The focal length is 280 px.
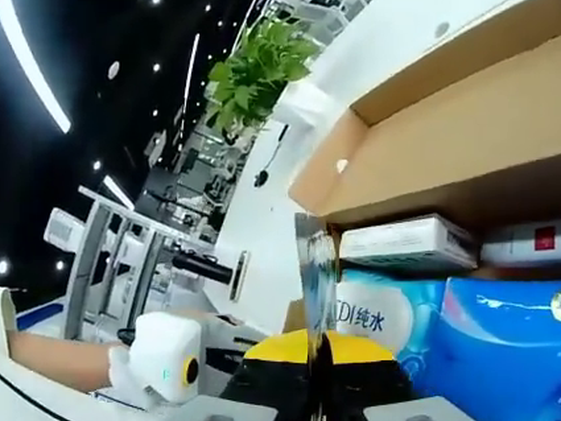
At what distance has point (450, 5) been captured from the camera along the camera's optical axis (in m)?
0.328

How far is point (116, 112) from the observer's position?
3.089m

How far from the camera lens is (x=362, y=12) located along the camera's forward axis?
854mm

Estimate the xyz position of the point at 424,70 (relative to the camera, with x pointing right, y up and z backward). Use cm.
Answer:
(14.4, 14.4, -23.0)

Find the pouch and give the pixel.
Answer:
(317,268)

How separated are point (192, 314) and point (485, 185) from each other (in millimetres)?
256

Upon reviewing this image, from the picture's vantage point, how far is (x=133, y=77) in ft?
10.135

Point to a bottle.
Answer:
(557, 239)

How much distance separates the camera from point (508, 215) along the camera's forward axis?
0.134 metres

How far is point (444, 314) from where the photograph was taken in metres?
0.141

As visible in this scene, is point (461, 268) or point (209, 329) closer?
point (461, 268)

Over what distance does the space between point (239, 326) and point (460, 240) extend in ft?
0.669

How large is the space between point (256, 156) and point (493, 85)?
1.458m

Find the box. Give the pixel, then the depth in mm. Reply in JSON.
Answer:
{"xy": [485, 123], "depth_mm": 143}

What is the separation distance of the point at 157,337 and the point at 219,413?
0.563 feet

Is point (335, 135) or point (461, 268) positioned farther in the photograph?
point (335, 135)

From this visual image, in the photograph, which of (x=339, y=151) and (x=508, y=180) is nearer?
(x=508, y=180)

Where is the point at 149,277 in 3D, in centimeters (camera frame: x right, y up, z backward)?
(-114.4, -57.8, -218.1)

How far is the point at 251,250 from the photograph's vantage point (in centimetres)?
86.0

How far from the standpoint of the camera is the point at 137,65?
303.6 centimetres
